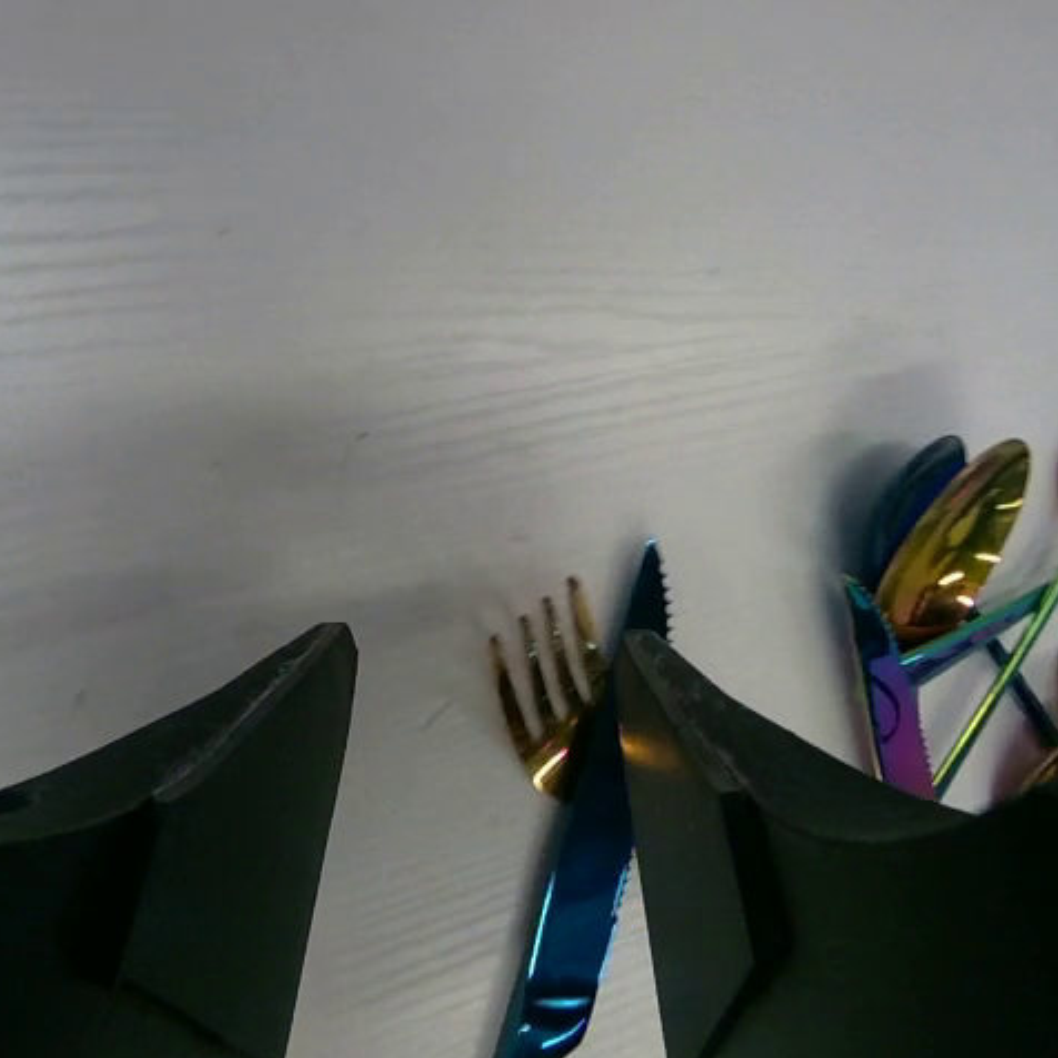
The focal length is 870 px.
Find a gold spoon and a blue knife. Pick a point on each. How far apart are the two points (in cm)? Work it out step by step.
Gold spoon: at (932, 583), depth ≈ 20.7 cm
Blue knife: at (556, 990), depth ≈ 19.7 cm
Difference in the image plane ≈ 12.9 cm
Depth difference = 20.7 - 19.7 = 1.0 cm
Distance = √(difference in the image plane² + depth difference²) = √(12.9² + 1.0²) = 12.9 cm
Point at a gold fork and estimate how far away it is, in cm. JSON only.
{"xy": [541, 754], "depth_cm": 18.8}
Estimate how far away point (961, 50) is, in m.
0.208
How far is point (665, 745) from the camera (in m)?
0.107
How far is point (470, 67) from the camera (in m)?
0.158
